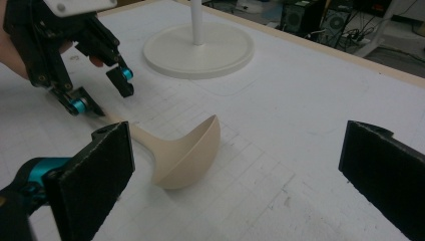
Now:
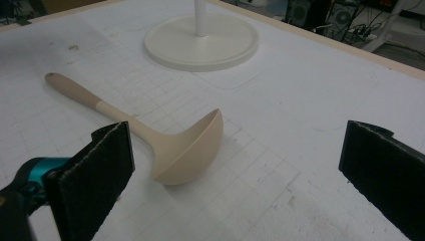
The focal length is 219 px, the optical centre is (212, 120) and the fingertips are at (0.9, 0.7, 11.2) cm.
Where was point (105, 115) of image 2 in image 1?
[106, 122]
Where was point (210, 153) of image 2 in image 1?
[209, 157]
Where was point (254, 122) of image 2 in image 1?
[250, 126]
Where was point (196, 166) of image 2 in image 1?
[196, 170]
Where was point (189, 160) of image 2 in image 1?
[189, 164]
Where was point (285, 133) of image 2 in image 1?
[280, 136]
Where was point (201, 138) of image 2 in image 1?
[200, 143]
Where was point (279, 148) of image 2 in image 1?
[274, 151]
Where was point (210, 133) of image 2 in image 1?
[209, 137]
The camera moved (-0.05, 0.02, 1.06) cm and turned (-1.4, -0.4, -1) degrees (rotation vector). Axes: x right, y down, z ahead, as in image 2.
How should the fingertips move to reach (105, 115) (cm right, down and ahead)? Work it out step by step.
Match in image 1: (106, 122)
Lens distortion: small
With the camera's turn undone = (106, 122) rotated by (1.4, 0.4, 1) degrees = (108, 115)
Shift in x = 108 - 105 = 3 px, too small to triangulate
Depth by eye ≈ 26.7 cm
Right of the camera = (x - centre x) · depth / focal length = (105 - 212) · 26.7 / 219 = -13.0 cm
Down from the camera = (y - centre y) · depth / focal length = (115 - 120) · 26.7 / 219 = -0.6 cm
Offset = (right, down, depth) - fingertips = (-13.0, -0.6, 26.7) - (0.9, 0.7, 11.2) = (-13.9, -1.3, 15.5) cm
Would the fingertips close on that exact spot? no
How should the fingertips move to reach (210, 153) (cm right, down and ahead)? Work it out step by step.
Match in image 1: (209, 157)
Lens distortion: small
With the camera's turn undone = (209, 157) rotated by (1.4, 0.4, 1) degrees = (210, 151)
Shift in y = 151 - 153 = -2 px, too small to triangulate
Depth by eye ≈ 17.9 cm
Right of the camera = (x - centre x) · depth / focal length = (210 - 212) · 17.9 / 219 = -0.2 cm
Down from the camera = (y - centre y) · depth / focal length = (153 - 120) · 17.9 / 219 = 2.7 cm
Offset = (right, down, depth) - fingertips = (-0.2, 2.7, 17.9) - (0.9, 0.7, 11.2) = (-1.1, 2.0, 6.7) cm
Would the fingertips close on that exact spot? no
